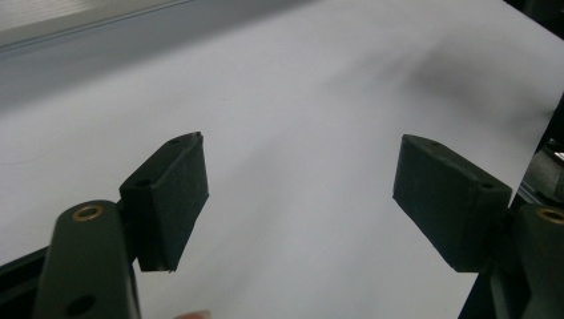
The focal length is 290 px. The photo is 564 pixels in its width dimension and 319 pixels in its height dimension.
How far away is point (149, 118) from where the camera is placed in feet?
0.604

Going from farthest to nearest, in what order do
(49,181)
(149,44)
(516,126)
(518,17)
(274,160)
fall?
(518,17)
(516,126)
(149,44)
(274,160)
(49,181)

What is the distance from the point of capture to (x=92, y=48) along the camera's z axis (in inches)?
7.83

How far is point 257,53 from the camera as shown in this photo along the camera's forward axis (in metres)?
0.244

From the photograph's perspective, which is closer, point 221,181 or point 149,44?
point 221,181

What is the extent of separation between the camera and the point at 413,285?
177 mm

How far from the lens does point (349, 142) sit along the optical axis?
0.729ft

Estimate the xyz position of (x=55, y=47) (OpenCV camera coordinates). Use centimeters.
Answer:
(-15.1, -7.5, 19.1)

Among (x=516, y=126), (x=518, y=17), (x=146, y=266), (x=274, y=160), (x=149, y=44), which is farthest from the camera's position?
(x=518, y=17)

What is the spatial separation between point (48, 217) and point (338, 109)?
201 millimetres

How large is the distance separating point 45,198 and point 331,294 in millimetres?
158

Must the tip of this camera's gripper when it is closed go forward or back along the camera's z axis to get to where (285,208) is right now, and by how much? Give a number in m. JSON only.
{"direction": "forward", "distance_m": 0.068}

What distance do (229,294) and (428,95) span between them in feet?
0.847

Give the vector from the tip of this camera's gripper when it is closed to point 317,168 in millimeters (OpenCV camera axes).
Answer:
(15, 4, 90)

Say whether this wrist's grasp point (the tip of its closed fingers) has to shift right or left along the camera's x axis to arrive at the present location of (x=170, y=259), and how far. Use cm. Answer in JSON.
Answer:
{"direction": "left", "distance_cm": 4.0}

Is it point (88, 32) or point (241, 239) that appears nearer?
point (241, 239)

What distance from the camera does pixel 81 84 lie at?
0.600 feet

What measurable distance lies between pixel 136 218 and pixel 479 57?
0.424m

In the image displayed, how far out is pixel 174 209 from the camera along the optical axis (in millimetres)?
82

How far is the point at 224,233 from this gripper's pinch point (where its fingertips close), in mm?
76

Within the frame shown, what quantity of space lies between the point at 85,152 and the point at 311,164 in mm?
138

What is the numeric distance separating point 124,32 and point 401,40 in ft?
0.908

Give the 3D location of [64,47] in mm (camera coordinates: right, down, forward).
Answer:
(-147, -76, 193)

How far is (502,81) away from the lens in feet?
1.121

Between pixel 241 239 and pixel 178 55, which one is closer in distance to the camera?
pixel 241 239

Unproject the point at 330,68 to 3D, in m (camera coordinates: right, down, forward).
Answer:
(0.044, -0.083, 0.262)

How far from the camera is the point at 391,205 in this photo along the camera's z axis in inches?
8.01
